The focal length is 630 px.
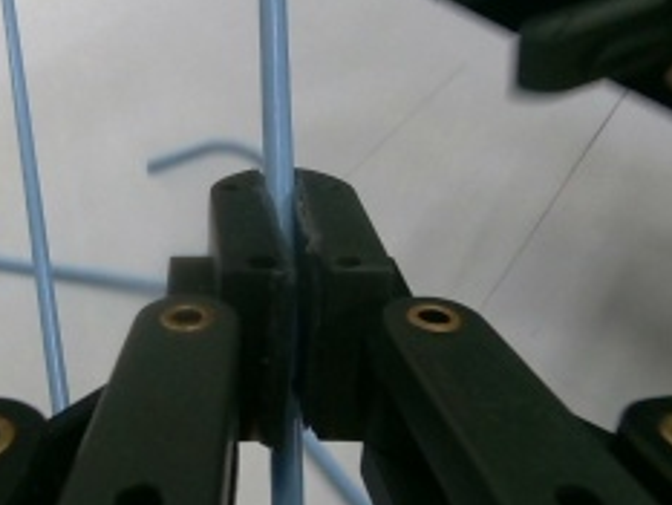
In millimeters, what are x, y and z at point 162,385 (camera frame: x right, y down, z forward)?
(-18, 14, 63)

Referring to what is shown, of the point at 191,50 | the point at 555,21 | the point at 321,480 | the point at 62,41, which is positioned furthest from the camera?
the point at 191,50

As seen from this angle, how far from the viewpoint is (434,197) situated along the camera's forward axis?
34.4 cm

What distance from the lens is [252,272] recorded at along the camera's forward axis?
0.083m

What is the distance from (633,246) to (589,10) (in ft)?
0.673

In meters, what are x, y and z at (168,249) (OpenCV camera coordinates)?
(-0.075, -0.001, 0.273)

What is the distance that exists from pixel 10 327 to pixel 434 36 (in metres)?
0.340

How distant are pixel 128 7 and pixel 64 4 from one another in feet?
0.125

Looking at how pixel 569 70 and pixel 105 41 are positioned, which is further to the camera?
pixel 105 41

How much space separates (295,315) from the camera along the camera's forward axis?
0.091 meters

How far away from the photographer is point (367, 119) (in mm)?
371

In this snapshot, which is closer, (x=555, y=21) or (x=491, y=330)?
(x=491, y=330)

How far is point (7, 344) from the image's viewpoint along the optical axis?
221 mm

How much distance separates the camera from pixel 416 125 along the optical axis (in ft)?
1.244

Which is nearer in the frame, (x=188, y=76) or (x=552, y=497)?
(x=552, y=497)

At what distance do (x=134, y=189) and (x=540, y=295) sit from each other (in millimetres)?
202

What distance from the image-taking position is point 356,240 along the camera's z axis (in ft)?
0.299

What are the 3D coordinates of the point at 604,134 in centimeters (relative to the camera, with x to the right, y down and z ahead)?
(16.4, -7.3, 42.5)

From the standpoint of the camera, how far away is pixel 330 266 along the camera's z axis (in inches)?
3.31

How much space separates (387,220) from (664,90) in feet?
0.925

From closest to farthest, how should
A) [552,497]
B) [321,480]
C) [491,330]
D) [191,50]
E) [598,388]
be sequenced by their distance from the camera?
[552,497], [491,330], [321,480], [598,388], [191,50]

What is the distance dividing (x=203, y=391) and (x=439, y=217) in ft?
0.923

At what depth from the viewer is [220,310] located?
78 mm
